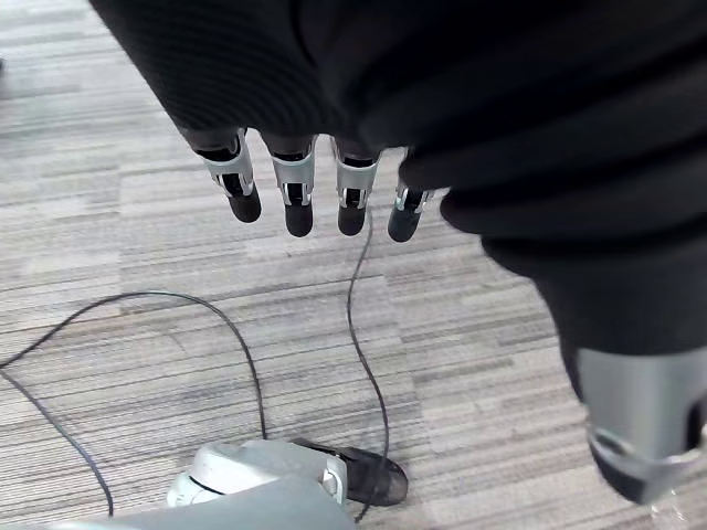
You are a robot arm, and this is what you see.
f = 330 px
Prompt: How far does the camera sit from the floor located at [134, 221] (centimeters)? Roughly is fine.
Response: 61 centimeters.

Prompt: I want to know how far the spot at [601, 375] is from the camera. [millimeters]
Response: 91 millimeters.

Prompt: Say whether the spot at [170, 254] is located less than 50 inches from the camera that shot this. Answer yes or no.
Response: Yes.

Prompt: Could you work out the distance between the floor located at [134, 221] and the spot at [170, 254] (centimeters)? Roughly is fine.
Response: 10 centimeters.

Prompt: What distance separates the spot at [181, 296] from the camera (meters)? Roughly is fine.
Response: 0.57 meters.

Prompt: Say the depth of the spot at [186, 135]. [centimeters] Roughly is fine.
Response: 9 centimeters.

